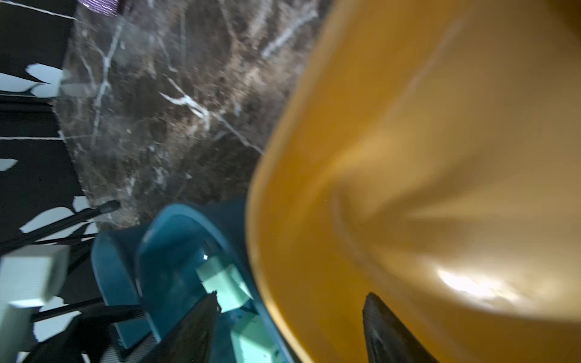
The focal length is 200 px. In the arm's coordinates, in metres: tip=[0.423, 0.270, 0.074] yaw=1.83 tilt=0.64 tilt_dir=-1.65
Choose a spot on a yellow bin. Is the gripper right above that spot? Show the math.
Yellow bin: at (414, 197)
Spot straight below the gripper: (288, 301)
Gap right in the image ≈ 0.041 m
Gap up in the image ≈ 0.041 m
Image right, in the arm's axes = (cos(yaw), sin(yaw)) = (cos(1.83), sin(1.83)) = (-0.256, 0.967)
Image up, in the arm's axes = (-sin(yaw), cos(yaw)) = (-0.967, -0.256)
Move = gap right · image right + gap up · image up = 0.041 · (-0.256, 0.967) + 0.041 · (-0.967, -0.256) = (-0.050, 0.029) m
Target = tip + move = (0.423, 0.270) + (-0.050, 0.029) = (0.373, 0.299) m
Distance to move = √((-0.050)² + 0.029²) = 0.058 m
Lined up (within 0.02 m)? 0.058 ≥ 0.02, so no
